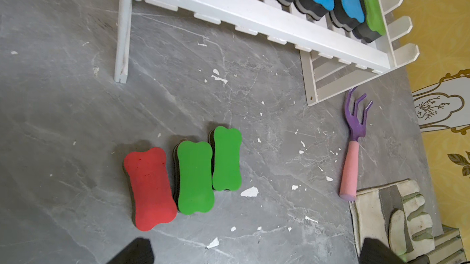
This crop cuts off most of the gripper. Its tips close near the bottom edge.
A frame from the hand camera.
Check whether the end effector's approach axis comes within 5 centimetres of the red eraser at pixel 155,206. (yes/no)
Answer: No.
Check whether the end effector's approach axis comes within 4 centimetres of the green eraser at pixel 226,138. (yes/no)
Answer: No.
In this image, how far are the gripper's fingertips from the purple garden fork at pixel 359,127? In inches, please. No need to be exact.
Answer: Around 16 inches.
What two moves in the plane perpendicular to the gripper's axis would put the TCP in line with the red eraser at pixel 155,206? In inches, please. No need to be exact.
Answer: 4 inches left and 3 inches down.
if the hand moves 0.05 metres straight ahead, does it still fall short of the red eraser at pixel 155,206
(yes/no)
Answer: Yes.
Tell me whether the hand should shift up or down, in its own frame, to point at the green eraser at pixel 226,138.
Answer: Down.
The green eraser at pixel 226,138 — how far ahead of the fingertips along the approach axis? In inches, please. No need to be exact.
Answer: Around 7 inches.
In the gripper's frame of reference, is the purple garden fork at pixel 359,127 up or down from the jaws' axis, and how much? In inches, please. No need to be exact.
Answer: 5 inches down.
